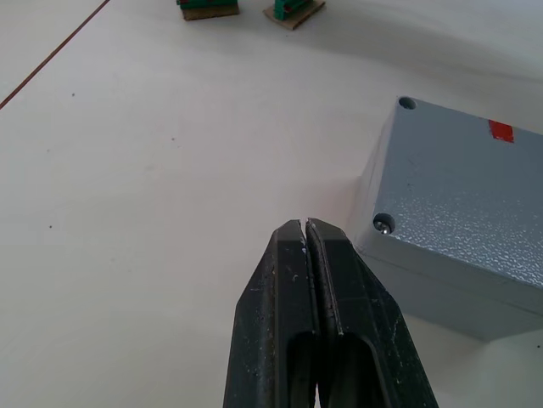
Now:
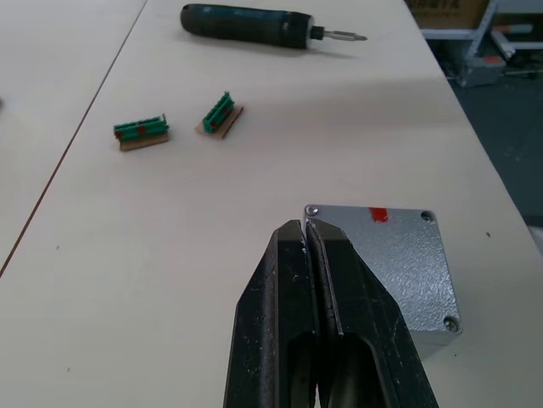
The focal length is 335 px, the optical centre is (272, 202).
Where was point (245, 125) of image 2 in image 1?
[323, 23]
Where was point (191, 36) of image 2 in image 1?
out of view
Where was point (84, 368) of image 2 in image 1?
[69, 231]
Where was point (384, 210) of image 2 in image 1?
[509, 128]
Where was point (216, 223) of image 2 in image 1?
[265, 116]
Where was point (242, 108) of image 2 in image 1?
[323, 3]
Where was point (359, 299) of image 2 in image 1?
on the gripper
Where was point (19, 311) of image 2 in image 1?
[12, 151]
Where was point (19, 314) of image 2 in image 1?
[11, 153]
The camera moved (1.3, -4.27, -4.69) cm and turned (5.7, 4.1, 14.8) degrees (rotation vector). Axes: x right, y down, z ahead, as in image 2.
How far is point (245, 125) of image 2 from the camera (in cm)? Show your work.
Match in image 1: (323, 23)
Lens distortion: small
Corrected for the turn = (323, 23) rotated by (-5.7, -4.1, -14.8) degrees = (256, 60)
Shift in y = 60 - 125 = -65 px
Pixels from centre = 60 - 202 = -142 px
Depth = (focal length * move down - pixels from centre * move ahead) / shift = (335 * (-4.27) - (-142) * (-4.69)) / (-65) = (-1430.45 - 665.98) / (-65) = -2096.43 / (-65) = 32.3 cm
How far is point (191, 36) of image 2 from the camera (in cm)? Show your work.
Match in image 1: out of view, so can't triangulate
Depth ≈ 42.9 cm
